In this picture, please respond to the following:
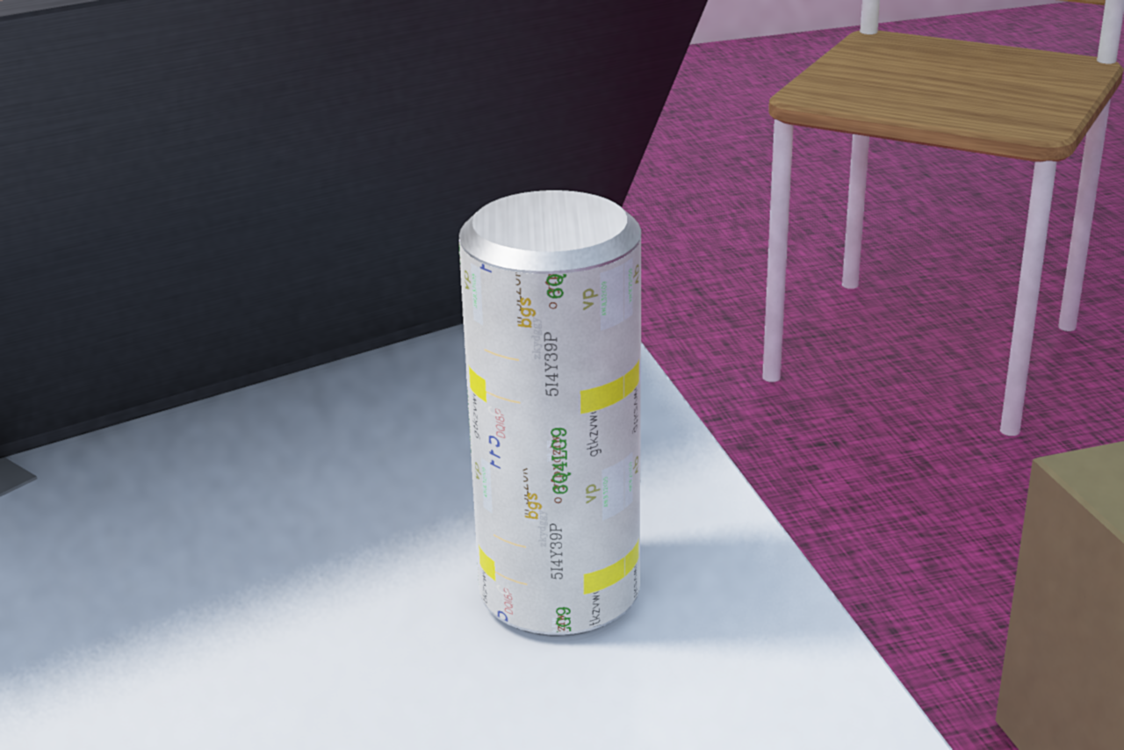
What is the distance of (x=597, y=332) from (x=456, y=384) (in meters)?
0.208

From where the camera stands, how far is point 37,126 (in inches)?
18.67

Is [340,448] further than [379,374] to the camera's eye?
No

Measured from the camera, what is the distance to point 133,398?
0.618 metres

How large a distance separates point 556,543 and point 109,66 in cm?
19.5

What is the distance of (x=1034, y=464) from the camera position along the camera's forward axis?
64.11 inches

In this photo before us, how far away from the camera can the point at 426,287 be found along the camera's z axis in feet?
2.163

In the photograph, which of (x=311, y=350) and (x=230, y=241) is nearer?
(x=230, y=241)

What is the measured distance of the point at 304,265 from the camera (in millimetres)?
603

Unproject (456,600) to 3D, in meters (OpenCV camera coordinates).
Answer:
(-0.035, 0.074, 0.522)

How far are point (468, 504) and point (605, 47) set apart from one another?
17.5 centimetres

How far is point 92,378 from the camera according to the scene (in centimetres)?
59.4

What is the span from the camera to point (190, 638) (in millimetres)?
507

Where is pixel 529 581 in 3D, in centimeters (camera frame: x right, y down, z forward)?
(-1.0, 6.4, 49.0)

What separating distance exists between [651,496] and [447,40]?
17.7cm

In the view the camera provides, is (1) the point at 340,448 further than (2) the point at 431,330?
No

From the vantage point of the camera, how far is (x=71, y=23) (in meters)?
0.448

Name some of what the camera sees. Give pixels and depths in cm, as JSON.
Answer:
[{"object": "laptop", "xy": [281, 178], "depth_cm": 55.3}]
